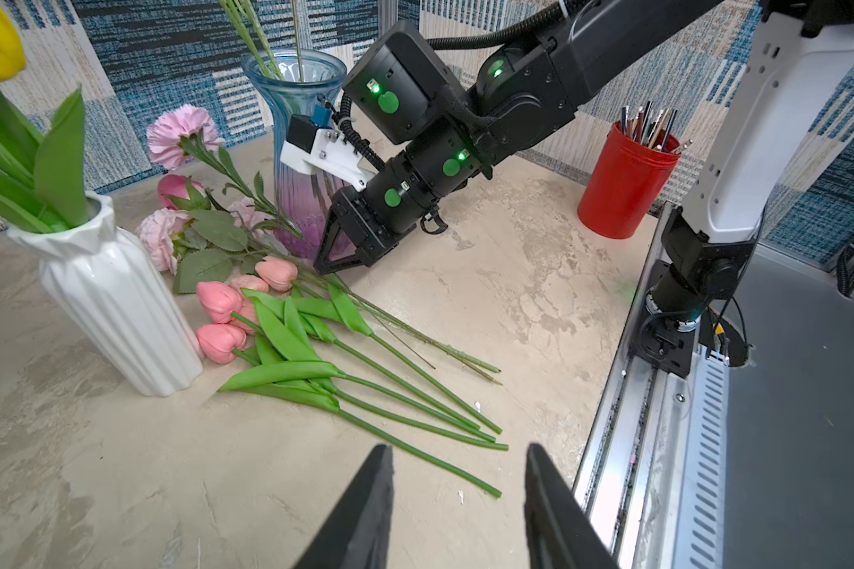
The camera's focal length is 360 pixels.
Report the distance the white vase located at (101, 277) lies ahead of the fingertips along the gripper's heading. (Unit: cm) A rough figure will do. 15 cm
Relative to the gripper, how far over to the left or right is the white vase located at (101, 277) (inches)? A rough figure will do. 10 in left
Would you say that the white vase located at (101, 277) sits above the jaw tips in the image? yes
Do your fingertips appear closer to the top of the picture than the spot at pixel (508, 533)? yes
